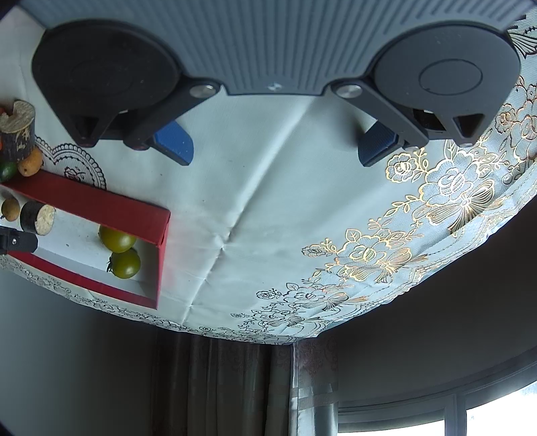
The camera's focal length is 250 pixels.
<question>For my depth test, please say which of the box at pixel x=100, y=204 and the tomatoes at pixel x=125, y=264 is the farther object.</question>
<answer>tomatoes</answer>
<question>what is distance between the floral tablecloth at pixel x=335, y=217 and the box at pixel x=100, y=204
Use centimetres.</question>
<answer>19.0</answer>
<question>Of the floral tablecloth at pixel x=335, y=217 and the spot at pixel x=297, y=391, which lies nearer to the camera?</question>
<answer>floral tablecloth at pixel x=335, y=217</answer>
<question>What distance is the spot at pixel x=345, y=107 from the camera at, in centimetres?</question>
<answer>12.4</answer>
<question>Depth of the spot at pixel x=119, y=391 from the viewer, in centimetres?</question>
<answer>79.6</answer>
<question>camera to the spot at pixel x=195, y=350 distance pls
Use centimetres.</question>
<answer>82.8</answer>
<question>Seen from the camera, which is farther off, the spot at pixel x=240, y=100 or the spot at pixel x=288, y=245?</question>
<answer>spot at pixel x=288, y=245</answer>
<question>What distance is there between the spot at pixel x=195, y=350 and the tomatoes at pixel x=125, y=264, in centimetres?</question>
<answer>76.6</answer>
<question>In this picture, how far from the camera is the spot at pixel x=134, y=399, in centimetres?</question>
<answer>82.6</answer>
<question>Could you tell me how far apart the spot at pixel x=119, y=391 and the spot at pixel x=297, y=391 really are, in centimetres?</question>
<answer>88.5</answer>
